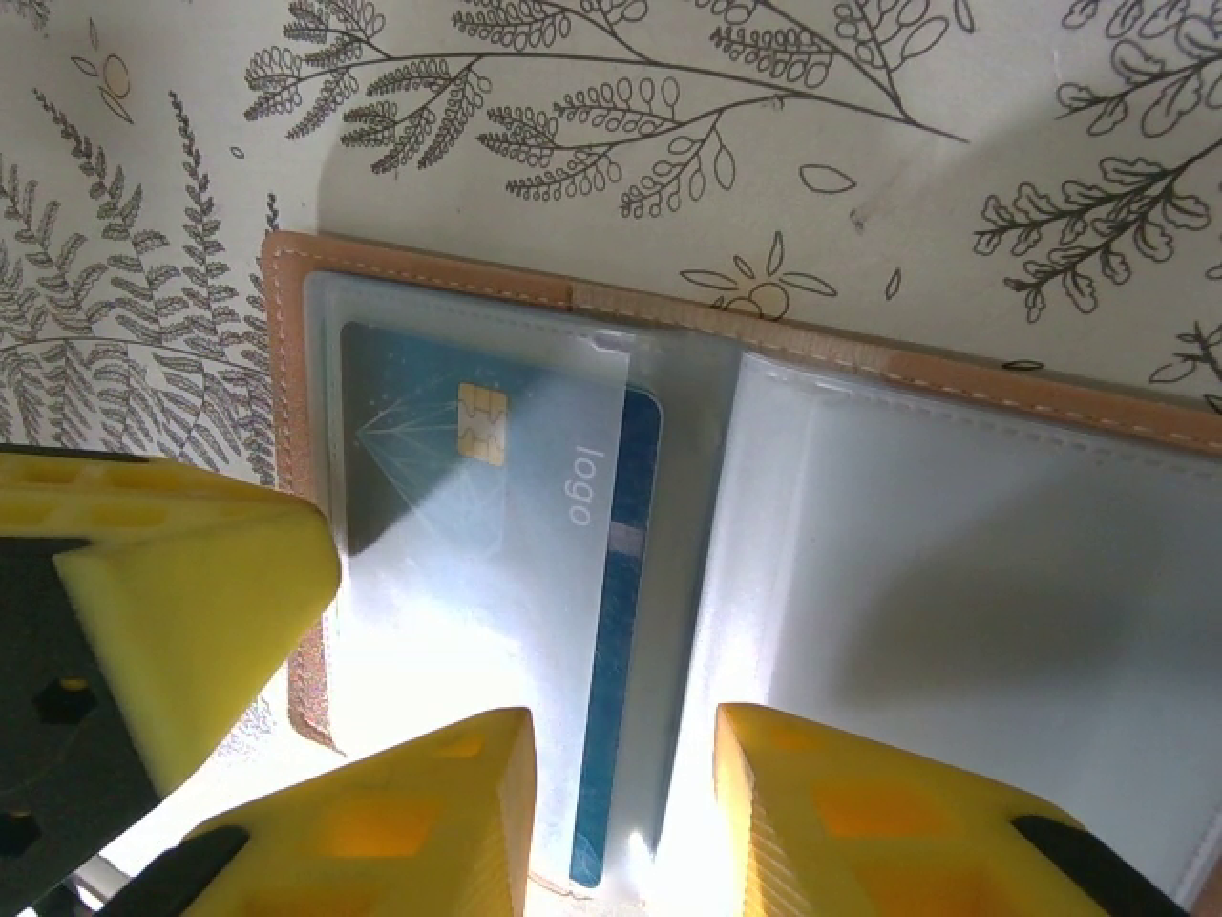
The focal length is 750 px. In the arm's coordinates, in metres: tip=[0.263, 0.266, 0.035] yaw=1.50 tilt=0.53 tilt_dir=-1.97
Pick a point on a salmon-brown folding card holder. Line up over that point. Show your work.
Salmon-brown folding card holder: at (625, 511)
Spot straight below the gripper: (693, 660)
Offset right in the image ≈ -0.011 m
Offset up in the image ≈ 0.022 m
Image right, in the arm's axes = (cos(yaw), sin(yaw)) = (cos(1.50), sin(1.50)) = (0.071, 0.997)
Image up, in the arm's axes = (-sin(yaw), cos(yaw)) = (-0.997, 0.071)
Move = offset right × image right + offset up × image up = -0.011 × (0.071, 0.997) + 0.022 × (-0.997, 0.071) = (-0.023, -0.009) m
Goal = tip + move = (0.263, 0.266) + (-0.023, -0.009) = (0.240, 0.257) m
Length of the move = √((-0.023)² + (-0.009)²) = 0.025 m
Lined up to begin with (within 0.02 m)? 0.025 ≥ 0.02, so no
